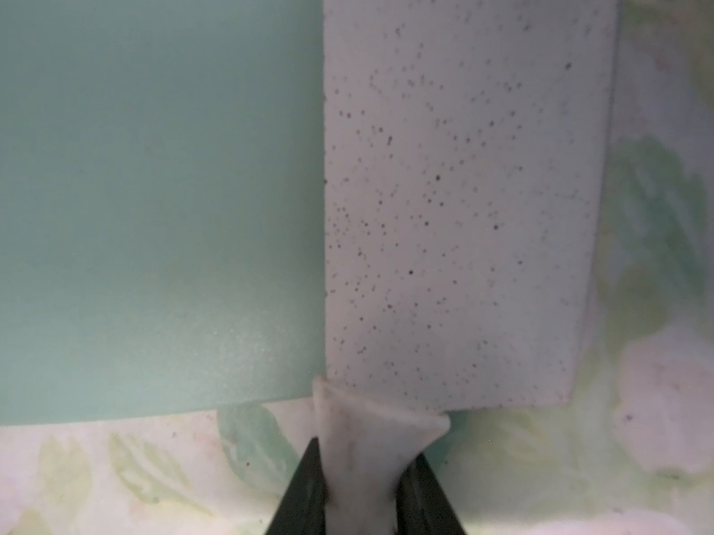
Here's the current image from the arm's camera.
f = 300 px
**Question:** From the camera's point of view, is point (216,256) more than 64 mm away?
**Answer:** Yes

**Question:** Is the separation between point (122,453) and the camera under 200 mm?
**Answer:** Yes

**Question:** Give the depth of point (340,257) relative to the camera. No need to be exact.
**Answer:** Approximately 82 mm

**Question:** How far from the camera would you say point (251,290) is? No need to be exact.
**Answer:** Approximately 89 mm

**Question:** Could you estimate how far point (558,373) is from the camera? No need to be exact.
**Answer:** Approximately 87 mm

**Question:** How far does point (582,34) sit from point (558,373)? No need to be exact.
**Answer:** Approximately 82 mm

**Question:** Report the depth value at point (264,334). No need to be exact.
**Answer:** Approximately 90 mm

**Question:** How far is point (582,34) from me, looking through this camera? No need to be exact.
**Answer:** Approximately 74 mm

